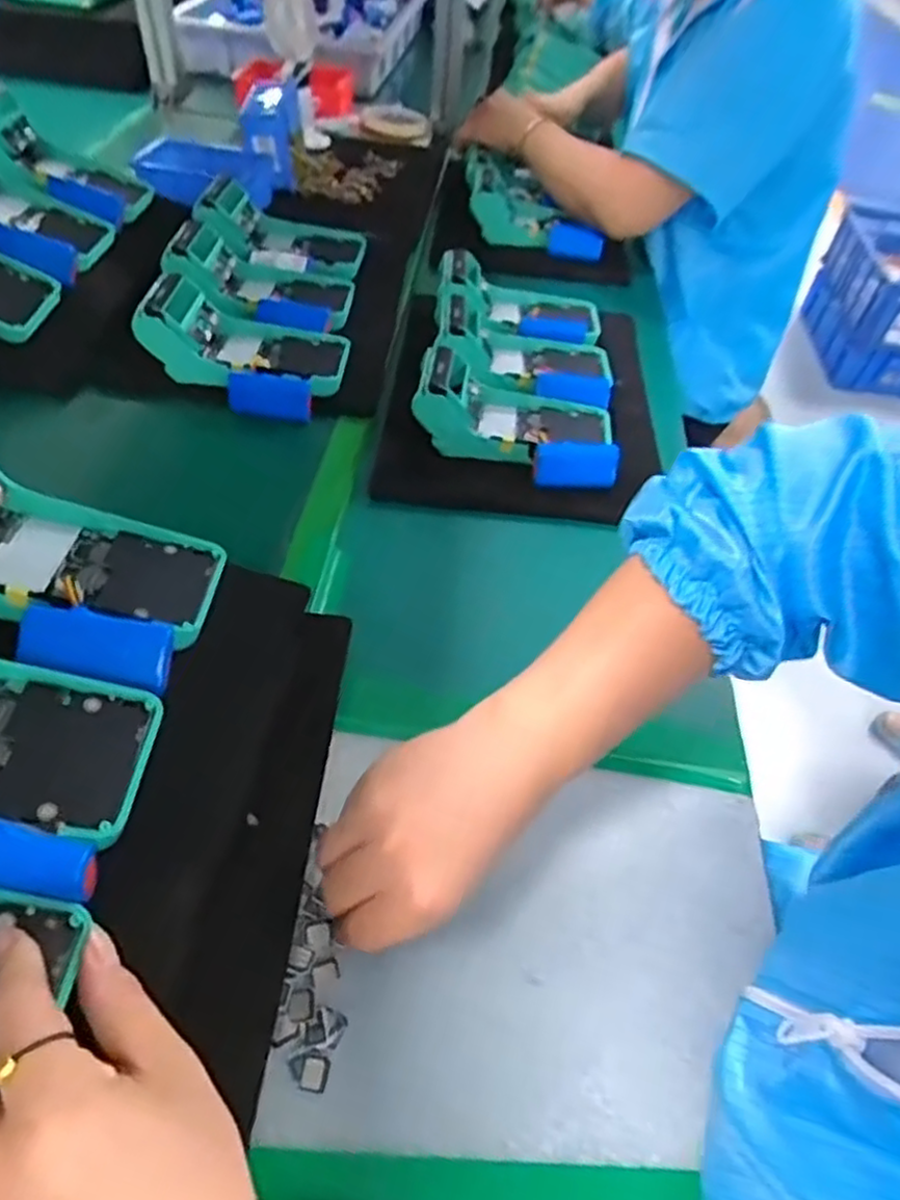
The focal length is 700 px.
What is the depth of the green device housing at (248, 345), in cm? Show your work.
Edges: (134, 311), (340, 387)
Real size ≈ 19.1 cm
Size in pixels = sqrt((340 - 134)^2 + (387 - 311)^2) = 220 px
Depth = focal length * real size / size in pixels = 700 * 19.1 / 220 = 60.8 cm
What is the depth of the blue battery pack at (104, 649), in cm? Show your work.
Edges: (19, 626), (171, 662)
Real size ≈ 7.6 cm
Size in pixels = sqrt((171 - 19)^2 + (662 - 626)^2) = 156 px
Depth = focal length * real size / size in pixels = 700 * 7.6 / 156 = 34.1 cm
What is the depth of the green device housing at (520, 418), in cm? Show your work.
Edges: (422, 359), (611, 442)
Real size ≈ 17.9 cm
Size in pixels = sqrt((611 - 422)^2 + (442 - 359)^2) = 206 px
Depth = focal length * real size / size in pixels = 700 * 17.9 / 206 = 60.8 cm
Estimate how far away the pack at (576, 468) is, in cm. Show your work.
Edges: (532, 464), (618, 466)
Real size ≈ 7.1 cm
Size in pixels = sqrt((618 - 532)^2 + (466 - 464)^2) = 86 px
Depth = focal length * real size / size in pixels = 700 * 7.1 / 86 = 57.8 cm
